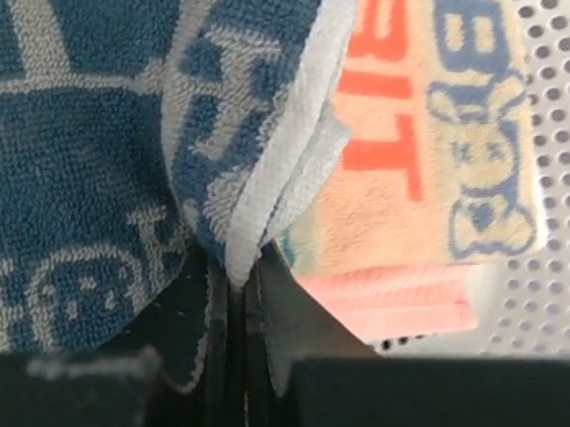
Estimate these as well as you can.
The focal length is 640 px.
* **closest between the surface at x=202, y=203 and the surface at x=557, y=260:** the surface at x=202, y=203
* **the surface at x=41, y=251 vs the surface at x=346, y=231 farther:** the surface at x=346, y=231
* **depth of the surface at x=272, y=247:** 12.9 centimetres
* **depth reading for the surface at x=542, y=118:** 34.6 centimetres
